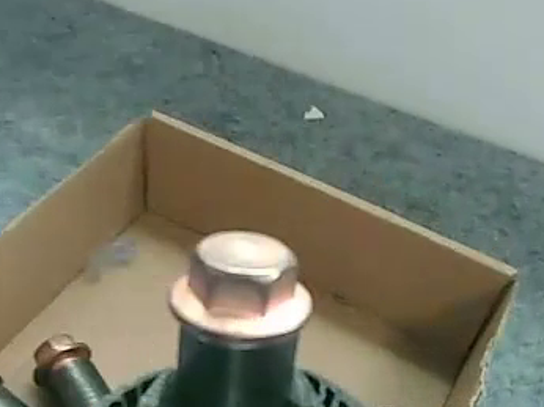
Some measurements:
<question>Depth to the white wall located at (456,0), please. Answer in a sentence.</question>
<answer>Looking through the camera, the white wall located at (456,0) is about 34.2 cm away.</answer>
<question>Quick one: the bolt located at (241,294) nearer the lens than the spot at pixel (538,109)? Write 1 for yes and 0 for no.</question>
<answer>1</answer>
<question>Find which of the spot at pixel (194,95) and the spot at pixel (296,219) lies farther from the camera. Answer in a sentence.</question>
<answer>Between the spot at pixel (194,95) and the spot at pixel (296,219), the greater distance from the camera belongs to the spot at pixel (194,95).</answer>
